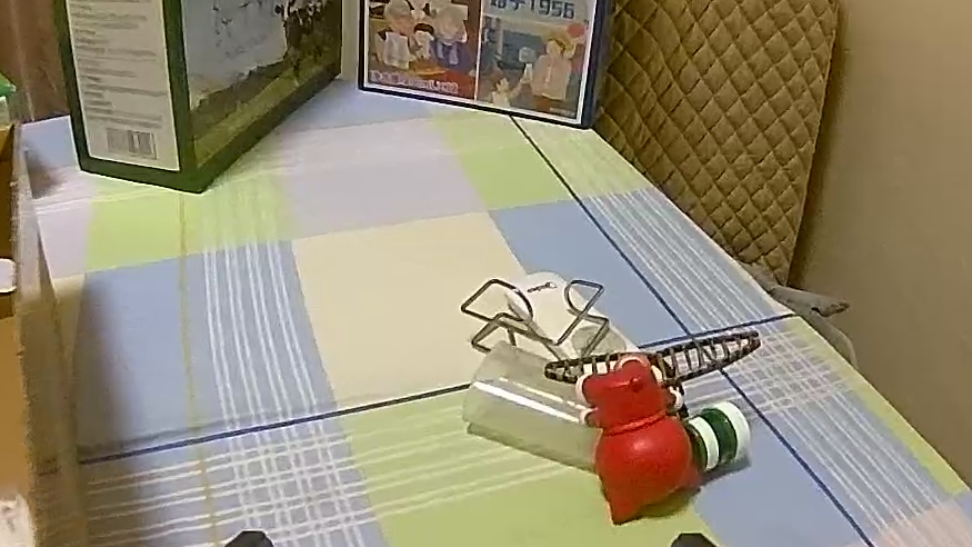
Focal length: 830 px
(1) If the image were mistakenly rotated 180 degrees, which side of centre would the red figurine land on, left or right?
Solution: left
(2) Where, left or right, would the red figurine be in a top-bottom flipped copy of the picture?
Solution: right
